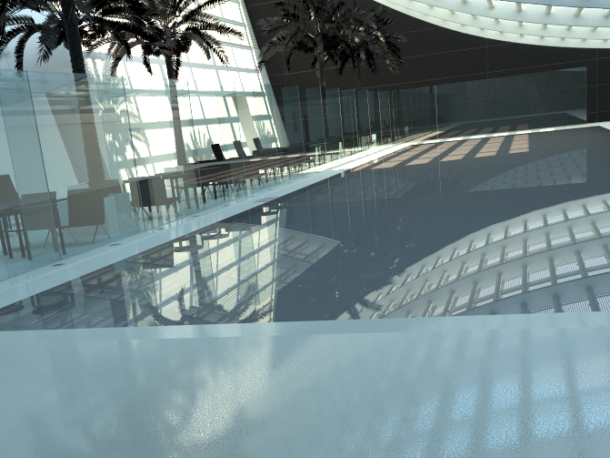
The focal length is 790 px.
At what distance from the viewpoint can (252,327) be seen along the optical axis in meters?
6.50

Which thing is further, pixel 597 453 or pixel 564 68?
pixel 564 68

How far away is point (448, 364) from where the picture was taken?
4.89 metres

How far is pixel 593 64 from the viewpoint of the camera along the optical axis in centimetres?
4096

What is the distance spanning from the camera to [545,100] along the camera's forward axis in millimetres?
40469

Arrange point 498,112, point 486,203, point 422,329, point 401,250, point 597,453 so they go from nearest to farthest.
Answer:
1. point 597,453
2. point 422,329
3. point 401,250
4. point 486,203
5. point 498,112

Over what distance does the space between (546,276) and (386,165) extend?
1922cm

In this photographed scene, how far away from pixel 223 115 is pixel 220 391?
14.2 m

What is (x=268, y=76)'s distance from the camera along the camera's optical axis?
4513 centimetres

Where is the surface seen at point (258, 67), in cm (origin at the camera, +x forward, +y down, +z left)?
(3260, -625, 186)

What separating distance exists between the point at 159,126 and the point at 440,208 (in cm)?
551

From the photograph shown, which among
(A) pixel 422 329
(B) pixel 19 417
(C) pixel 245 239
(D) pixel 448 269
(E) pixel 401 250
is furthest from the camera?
(C) pixel 245 239

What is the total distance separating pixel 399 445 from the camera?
146 inches

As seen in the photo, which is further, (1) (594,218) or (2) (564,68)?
(2) (564,68)

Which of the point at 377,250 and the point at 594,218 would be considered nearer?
the point at 377,250

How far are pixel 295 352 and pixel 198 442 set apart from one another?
1.59 meters

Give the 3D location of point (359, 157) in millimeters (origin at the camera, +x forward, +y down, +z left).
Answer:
(33026, -2828, -2183)

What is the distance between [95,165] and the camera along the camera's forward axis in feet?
41.9

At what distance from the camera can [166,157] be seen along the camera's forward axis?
15.4 metres

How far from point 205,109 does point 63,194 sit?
619 centimetres

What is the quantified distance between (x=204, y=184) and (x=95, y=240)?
4828mm

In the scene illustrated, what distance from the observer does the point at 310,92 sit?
26.2 metres

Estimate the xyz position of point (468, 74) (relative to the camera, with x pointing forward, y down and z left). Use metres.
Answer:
(42.46, -7.69, -8.27)
